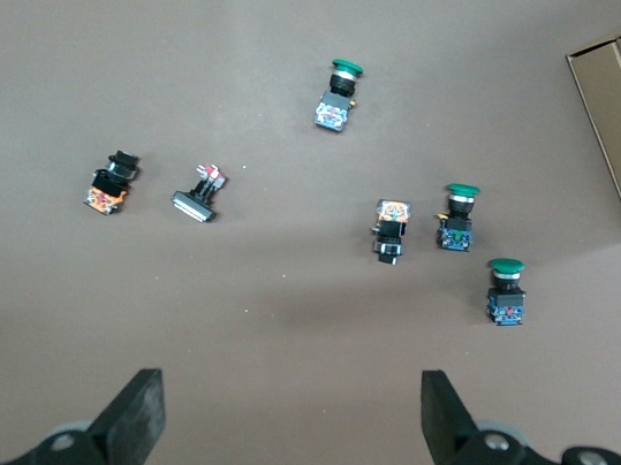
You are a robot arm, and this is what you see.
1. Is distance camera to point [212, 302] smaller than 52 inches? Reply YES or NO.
YES
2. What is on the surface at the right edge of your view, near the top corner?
Part of a brown, box-like object is on the grey surface there.
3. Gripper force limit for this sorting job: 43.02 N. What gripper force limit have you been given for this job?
43.02 N
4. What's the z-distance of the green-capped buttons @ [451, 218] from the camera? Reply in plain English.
As far as I can tell, the green-capped buttons @ [451, 218] are 20.8 inches from the camera.
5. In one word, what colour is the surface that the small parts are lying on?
Grey
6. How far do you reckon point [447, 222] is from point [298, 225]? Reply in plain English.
Point [447, 222] and point [298, 225] sit about 7.1 inches from each other.
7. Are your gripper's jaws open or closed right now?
Wide open
